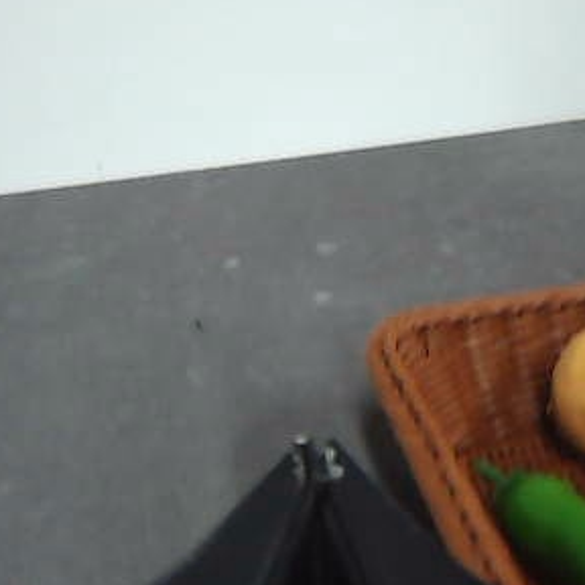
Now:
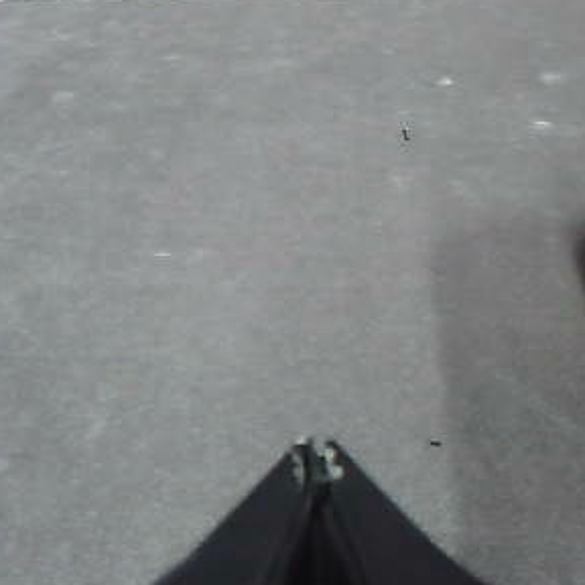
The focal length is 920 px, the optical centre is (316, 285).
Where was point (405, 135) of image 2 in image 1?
[198, 325]
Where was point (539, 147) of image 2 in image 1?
[321, 321]
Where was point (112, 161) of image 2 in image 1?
out of view
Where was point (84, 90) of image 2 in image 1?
out of view
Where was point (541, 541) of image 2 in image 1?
out of view
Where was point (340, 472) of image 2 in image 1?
on the gripper
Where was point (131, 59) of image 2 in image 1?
out of view
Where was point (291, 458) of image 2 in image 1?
on the gripper
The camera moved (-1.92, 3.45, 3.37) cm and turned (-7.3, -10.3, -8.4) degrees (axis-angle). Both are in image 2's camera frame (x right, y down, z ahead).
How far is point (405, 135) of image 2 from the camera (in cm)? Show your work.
Same point in image 1: (198, 325)
Lens distortion: small
Corrected for the turn = (198, 325) rotated by (7.3, 10.3, 8.4) degrees = (368, 202)
Shift in y = 202 - 135 = 67 px
Pixels from centre = 202 - 285 = -83 px
Depth = (focal length * move down - pixels from centre * move ahead) / shift = (920 * 3.45 - (-83) * 3.37) / 67 = (3174 - (-279.71)) / 67 = 3453.71 / 67 = 51.5 cm
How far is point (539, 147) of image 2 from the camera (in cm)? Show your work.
Same point in image 1: (321, 321)
Lens distortion: small
Corrected for the turn = (321, 321) rotated by (7.3, 10.3, 8.4) degrees = (492, 216)
Shift in y = 216 - 147 = 69 px
Pixels from centre = 216 - 285 = -69 px
Depth = (focal length * move down - pixels from centre * move ahead) / shift = (920 * 3.45 - (-69) * 3.37) / 69 = (3174 - (-232.53)) / 69 = 3406.53 / 69 = 49.4 cm
